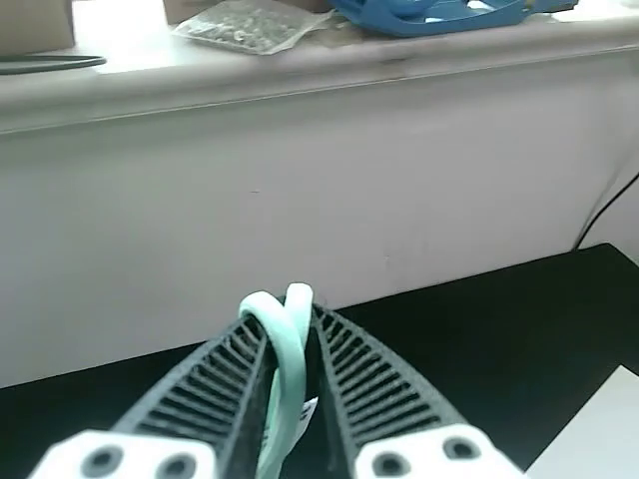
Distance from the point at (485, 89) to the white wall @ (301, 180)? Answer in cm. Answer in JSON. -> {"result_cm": 16.3}
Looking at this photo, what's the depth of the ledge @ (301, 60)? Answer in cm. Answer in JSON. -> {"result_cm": 28.6}
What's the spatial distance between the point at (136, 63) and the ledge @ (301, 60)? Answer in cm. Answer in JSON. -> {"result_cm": 10.0}
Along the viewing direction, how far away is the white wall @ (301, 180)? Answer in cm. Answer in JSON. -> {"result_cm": 34.8}
